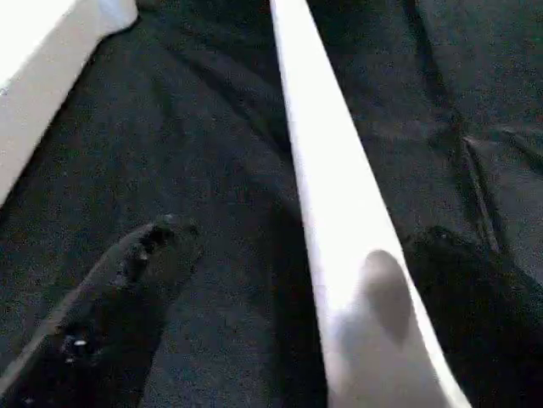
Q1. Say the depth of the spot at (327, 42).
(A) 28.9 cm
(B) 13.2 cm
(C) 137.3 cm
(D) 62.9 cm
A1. (A) 28.9 cm

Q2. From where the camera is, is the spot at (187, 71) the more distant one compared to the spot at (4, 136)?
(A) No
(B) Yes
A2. (B) Yes

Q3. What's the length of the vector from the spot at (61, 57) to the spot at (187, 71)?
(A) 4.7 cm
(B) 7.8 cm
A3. (B) 7.8 cm

